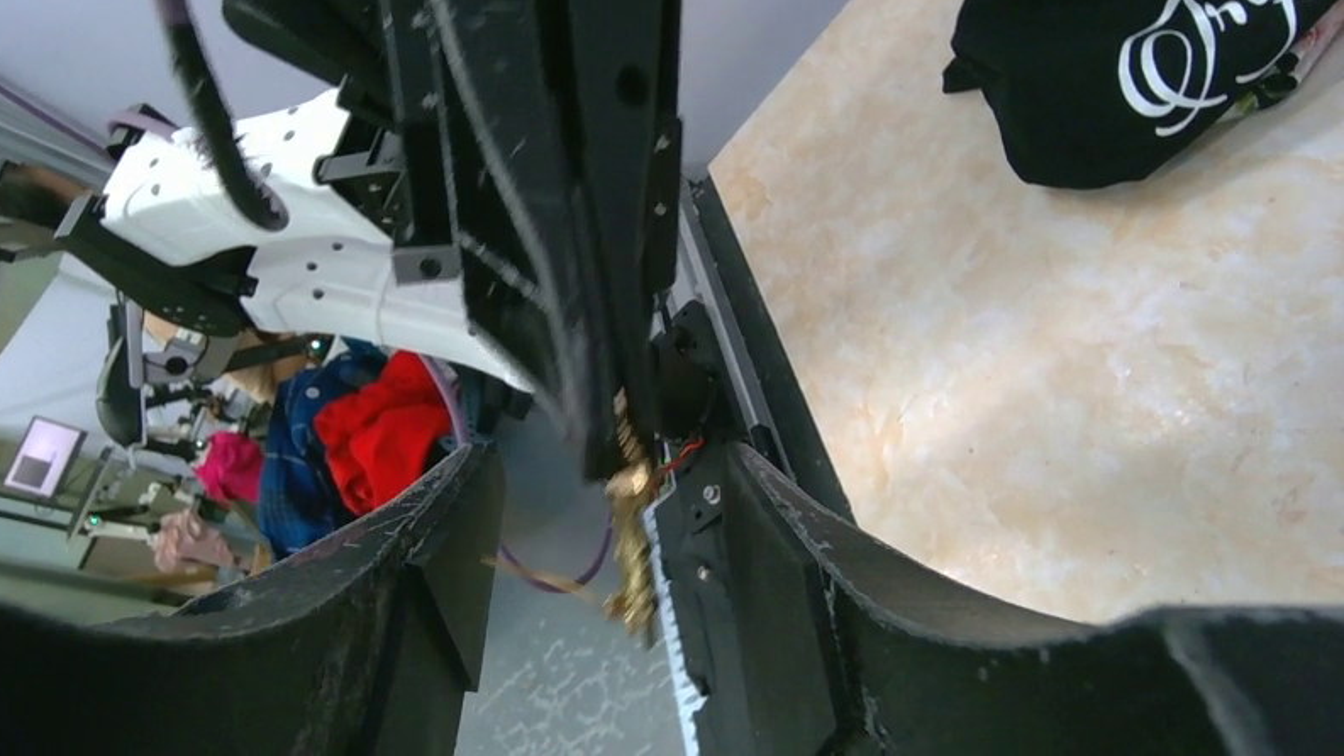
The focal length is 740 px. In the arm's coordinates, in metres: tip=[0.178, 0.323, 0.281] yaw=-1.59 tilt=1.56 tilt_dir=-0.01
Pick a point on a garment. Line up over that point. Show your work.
Garment: pixel (1121, 36)
Going straight down, the gripper lands at: (606, 455)
Error right in the picture ≈ 0.118 m
Error up in the picture ≈ 0.238 m
Picture right, in the arm's axes = (cos(yaw), sin(yaw)) = (cos(-1.59), sin(-1.59)) = (-0.019, -1.000)
Picture up, in the arm's axes = (-sin(yaw), cos(yaw)) = (1.000, -0.019)
Move = error right * picture right + error up * picture up = 0.118 * (-0.019, -1.000) + 0.238 * (1.000, -0.019) = (0.236, -0.123) m
New position = tip + move = (0.178, 0.323) + (0.236, -0.123) = (0.414, 0.200) m
Distance to move = sqrt(0.236^2 + (-0.123)^2) = 0.266 m
Lined up already (within 0.02 m)? 0.266 >= 0.02, so no
